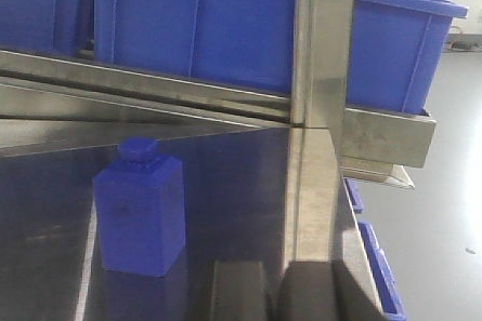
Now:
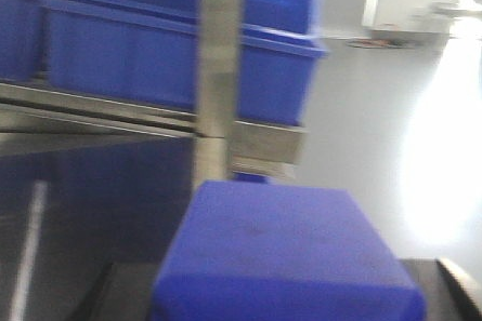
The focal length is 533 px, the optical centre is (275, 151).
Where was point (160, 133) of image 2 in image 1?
[242, 123]
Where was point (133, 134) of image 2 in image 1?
[207, 123]
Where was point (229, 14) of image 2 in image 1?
out of view
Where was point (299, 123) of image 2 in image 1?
[426, 112]
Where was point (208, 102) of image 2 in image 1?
[310, 73]
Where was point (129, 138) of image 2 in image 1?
[200, 129]
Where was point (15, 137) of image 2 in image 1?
[57, 127]
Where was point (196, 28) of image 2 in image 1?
out of view
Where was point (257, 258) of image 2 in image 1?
out of view
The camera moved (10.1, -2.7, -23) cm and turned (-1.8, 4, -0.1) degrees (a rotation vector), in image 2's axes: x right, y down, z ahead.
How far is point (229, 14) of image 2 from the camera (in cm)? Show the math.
Match in image 1: out of view, so can't triangulate
Depth by eye: about 78.7 cm
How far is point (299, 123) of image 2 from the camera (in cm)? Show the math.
Match in image 1: (426, 112)
Lens distortion: small
With the camera's turn undone = (426, 112) rotated by (1.8, -4, 0.1) degrees = (387, 96)
Disparity in x = 387 - 299 = 88 px
Pixels from centre = 387 - 275 = 112 px
Depth = (focal length * move right - pixels from centre * move ahead) / disparity = (533 * 10.1 - 112 * (-23)) / 88 = (5383.3 - (-2576)) / 88 = 7959.3 / 88 = 90.4 cm
